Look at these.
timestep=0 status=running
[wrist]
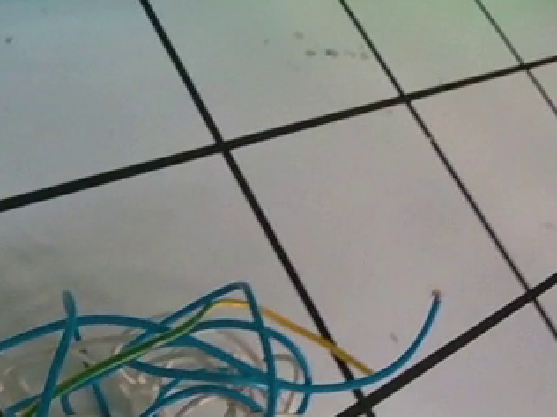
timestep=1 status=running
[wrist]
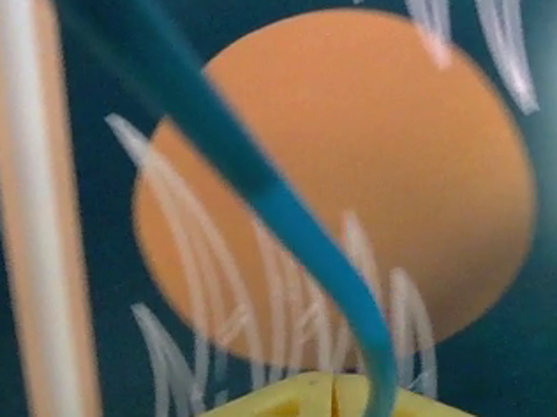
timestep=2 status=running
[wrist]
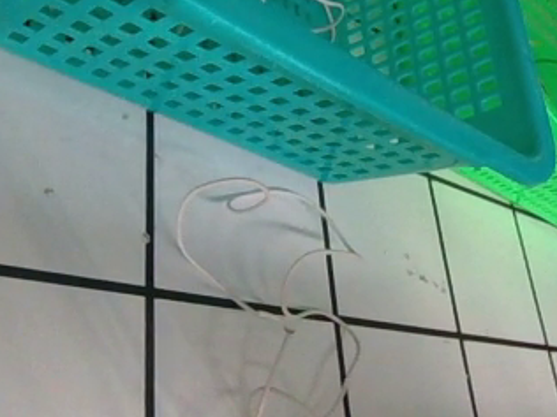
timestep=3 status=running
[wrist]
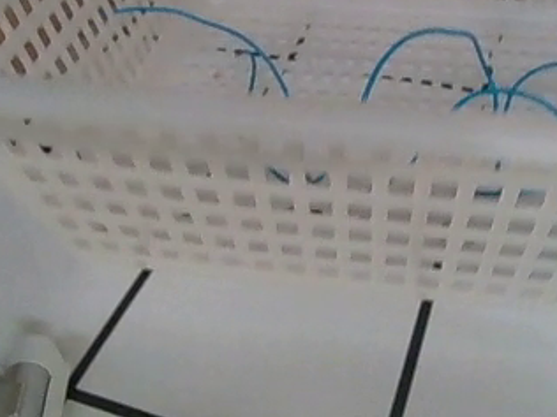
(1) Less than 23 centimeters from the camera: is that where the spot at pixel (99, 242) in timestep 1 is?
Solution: no
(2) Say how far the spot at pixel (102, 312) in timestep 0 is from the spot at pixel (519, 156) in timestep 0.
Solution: 21.2 centimeters
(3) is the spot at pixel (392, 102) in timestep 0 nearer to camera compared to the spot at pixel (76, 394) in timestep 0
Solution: no
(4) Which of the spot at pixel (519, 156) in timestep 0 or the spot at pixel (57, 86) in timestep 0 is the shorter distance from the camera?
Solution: the spot at pixel (57, 86) in timestep 0
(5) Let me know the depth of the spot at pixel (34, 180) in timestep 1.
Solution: 39.6 centimeters
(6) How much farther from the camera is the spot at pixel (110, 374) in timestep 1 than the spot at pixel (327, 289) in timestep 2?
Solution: 12.2 centimeters
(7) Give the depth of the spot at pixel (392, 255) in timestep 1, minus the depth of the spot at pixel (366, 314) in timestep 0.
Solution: 17.5 centimeters
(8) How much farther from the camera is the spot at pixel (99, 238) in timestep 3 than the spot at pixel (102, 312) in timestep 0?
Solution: 3.5 centimeters
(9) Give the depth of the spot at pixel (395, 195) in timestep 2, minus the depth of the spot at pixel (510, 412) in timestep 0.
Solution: 14.3 centimeters
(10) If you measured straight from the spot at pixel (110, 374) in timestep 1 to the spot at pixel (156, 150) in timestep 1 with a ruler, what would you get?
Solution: 15.4 centimeters
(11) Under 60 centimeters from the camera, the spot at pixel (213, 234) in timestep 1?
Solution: yes
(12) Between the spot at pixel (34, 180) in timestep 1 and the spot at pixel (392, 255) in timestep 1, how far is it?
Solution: 21.0 centimeters
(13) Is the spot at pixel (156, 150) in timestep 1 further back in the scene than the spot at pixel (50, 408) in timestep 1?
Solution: no
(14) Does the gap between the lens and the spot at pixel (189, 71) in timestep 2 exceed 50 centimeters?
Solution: no
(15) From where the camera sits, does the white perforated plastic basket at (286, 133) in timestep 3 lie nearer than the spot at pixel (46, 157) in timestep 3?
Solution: yes
